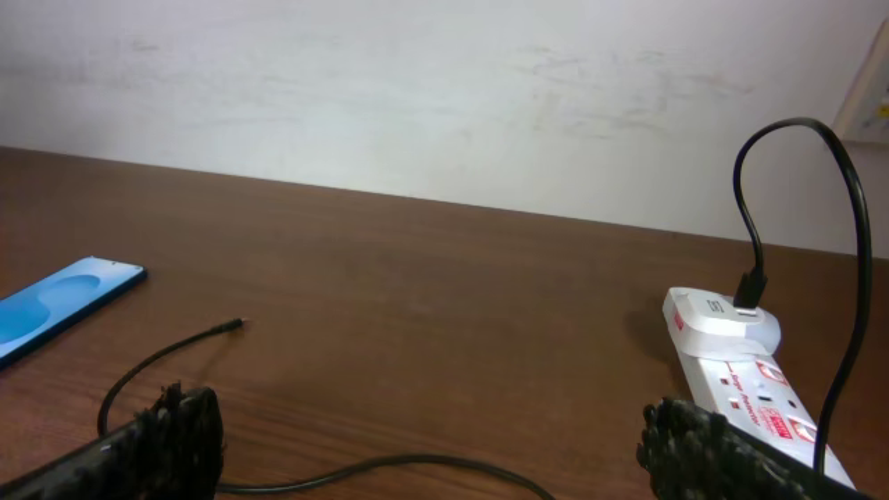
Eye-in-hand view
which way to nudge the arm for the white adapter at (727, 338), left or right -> Going by the photo, right.
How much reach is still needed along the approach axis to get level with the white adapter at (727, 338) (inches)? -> Approximately 7.7 inches.
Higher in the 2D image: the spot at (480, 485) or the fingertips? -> In the 2D image, the fingertips appear higher than the spot at (480, 485).
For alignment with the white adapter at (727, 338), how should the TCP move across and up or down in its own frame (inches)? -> Move 8.1 inches right and 4.8 inches down.
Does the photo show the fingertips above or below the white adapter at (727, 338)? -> In the photo, the fingertips are below the white adapter at (727, 338).
